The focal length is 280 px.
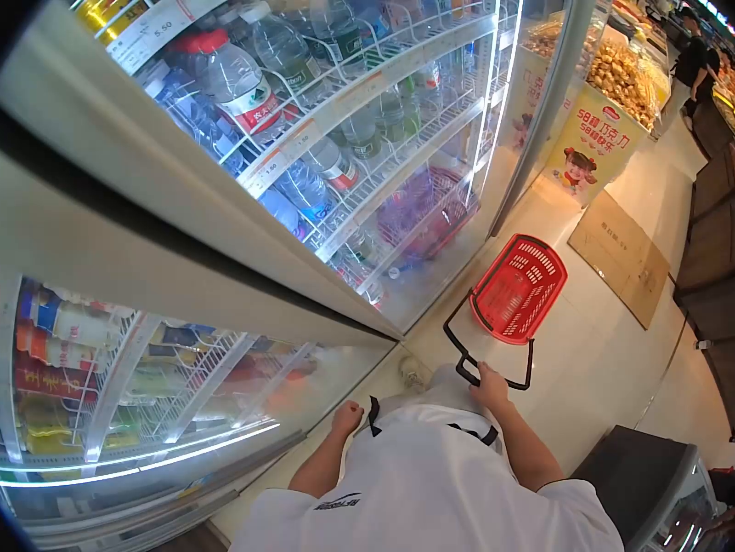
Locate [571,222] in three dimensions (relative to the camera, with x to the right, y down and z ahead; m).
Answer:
(1.250, -0.338, 1.387)

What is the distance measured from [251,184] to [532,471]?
0.65m

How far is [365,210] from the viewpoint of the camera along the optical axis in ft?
1.93

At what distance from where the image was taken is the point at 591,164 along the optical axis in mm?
1125

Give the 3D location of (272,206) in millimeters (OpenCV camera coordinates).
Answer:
(-165, -120, 462)

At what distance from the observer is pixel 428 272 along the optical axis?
4.037 feet

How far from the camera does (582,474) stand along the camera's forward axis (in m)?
1.12

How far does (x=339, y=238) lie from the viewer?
58.4cm

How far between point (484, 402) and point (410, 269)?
2.146ft

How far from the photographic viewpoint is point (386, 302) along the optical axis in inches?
44.09

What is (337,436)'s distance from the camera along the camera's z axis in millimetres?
578

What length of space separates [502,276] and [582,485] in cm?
124.4

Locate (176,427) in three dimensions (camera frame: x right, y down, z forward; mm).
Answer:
(-521, 402, 548)

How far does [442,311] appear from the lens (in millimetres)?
1452

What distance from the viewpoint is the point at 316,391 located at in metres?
1.08

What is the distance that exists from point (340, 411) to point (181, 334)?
45.3 cm

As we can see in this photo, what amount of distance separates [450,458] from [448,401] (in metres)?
0.35
